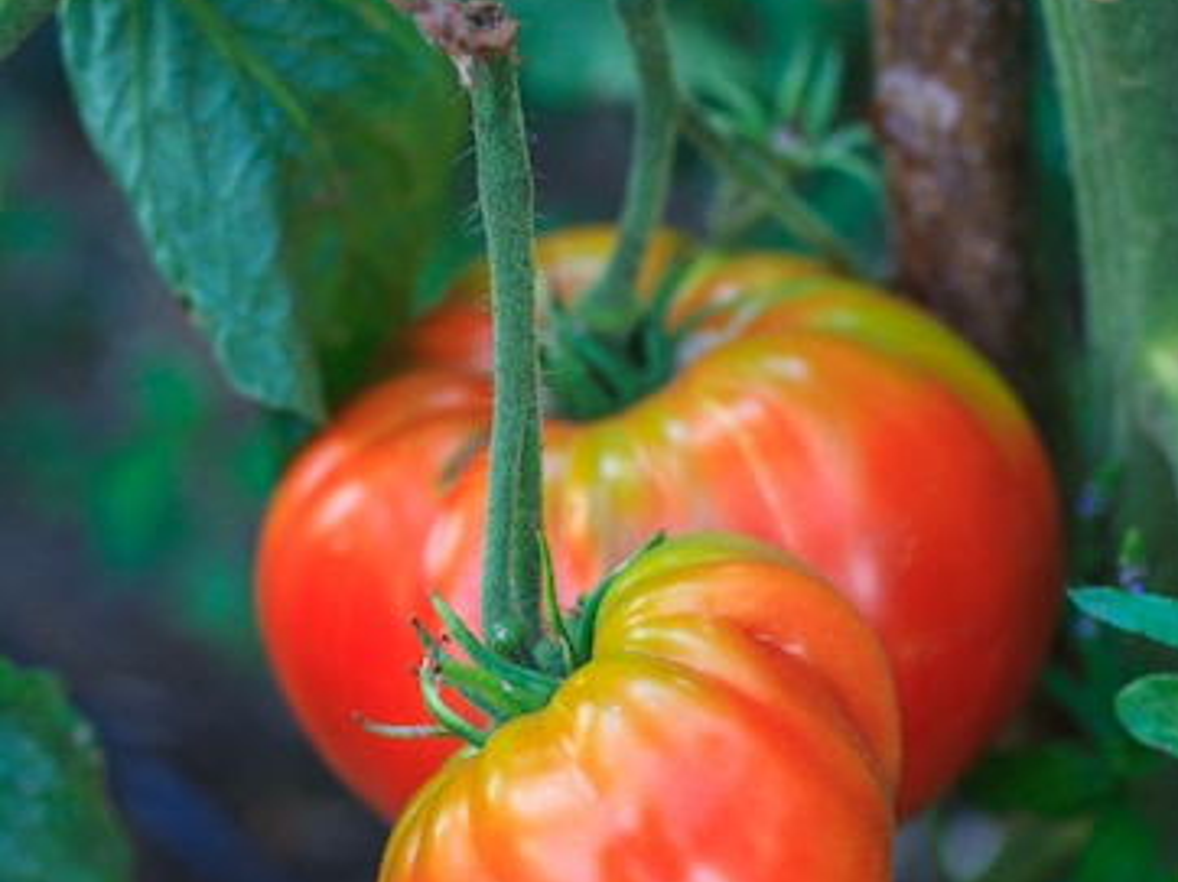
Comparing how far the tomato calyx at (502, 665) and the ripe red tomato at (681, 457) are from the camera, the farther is the ripe red tomato.
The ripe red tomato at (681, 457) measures 4.2 inches across.
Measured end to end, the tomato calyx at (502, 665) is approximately 1.5 inches.
